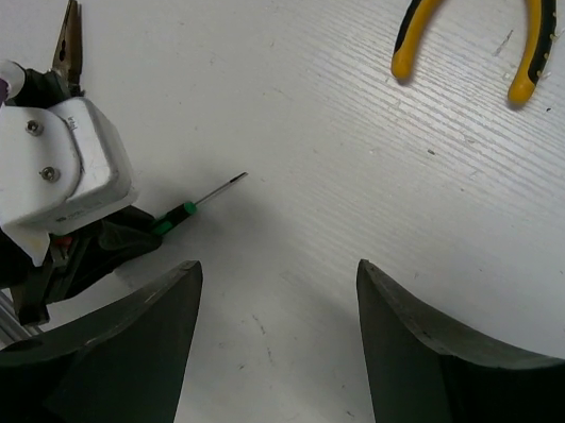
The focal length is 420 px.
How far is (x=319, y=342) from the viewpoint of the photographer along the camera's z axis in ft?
0.896

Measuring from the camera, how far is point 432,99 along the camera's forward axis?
0.788 ft

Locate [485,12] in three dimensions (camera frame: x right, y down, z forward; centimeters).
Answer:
(11.2, -11.0, 22.8)

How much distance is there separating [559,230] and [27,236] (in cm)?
25.4

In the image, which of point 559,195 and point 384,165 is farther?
point 384,165

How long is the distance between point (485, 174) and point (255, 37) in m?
0.173

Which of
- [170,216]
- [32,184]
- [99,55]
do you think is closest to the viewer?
[32,184]

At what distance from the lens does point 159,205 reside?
323 millimetres

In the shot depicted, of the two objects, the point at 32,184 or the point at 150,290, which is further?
the point at 32,184

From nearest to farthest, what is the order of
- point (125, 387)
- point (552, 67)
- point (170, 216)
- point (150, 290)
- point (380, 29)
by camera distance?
1. point (125, 387)
2. point (150, 290)
3. point (552, 67)
4. point (380, 29)
5. point (170, 216)

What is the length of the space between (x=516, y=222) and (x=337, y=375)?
14.5 centimetres

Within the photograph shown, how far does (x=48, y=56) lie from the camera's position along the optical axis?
14.46 inches

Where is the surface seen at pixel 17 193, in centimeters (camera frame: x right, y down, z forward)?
(-9.8, -0.6, 15.7)

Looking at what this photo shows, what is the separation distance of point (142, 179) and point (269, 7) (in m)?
0.157

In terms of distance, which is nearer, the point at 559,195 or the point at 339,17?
the point at 559,195

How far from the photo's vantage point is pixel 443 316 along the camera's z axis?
9.4 centimetres

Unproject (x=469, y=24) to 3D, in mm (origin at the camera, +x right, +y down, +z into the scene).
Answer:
(105, -104, 231)

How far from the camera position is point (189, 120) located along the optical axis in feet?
1.015

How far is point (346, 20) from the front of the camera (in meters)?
0.259

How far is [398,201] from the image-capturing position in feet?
0.819

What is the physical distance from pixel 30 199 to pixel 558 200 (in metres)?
0.248

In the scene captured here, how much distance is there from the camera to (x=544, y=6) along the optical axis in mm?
205

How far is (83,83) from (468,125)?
30.0cm
